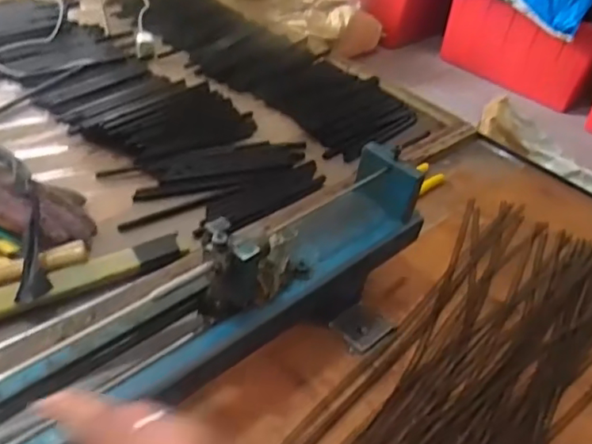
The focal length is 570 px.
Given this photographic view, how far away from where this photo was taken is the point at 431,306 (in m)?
0.637

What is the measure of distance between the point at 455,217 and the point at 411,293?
0.555 feet

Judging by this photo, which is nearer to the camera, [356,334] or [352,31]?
[356,334]

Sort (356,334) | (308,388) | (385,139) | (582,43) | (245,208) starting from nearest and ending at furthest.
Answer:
(308,388)
(356,334)
(245,208)
(385,139)
(582,43)

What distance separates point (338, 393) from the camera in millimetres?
535

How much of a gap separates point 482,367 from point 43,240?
0.460m

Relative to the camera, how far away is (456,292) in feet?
2.184

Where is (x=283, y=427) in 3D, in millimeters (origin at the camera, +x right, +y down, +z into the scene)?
(-11, 180, 501)

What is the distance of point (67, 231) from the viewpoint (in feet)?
2.024

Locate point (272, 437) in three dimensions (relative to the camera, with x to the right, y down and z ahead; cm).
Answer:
(-2.1, 18.5, 49.1)

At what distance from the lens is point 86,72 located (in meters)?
0.927

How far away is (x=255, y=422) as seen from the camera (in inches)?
19.60

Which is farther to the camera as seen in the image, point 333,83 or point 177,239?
point 333,83

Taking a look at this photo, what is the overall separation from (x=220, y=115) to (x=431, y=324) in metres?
0.423

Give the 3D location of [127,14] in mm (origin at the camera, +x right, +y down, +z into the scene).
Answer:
(-344, -423, 1149)

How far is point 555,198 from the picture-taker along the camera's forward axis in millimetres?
835

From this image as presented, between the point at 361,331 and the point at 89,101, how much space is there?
0.545 m

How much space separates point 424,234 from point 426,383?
22.4cm

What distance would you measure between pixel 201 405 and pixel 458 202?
463mm

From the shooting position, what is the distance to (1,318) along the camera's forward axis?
0.525 meters

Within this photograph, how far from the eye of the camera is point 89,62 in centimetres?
95.5

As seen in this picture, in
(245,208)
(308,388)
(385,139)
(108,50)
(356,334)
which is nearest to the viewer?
(308,388)

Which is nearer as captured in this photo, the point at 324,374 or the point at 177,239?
the point at 324,374
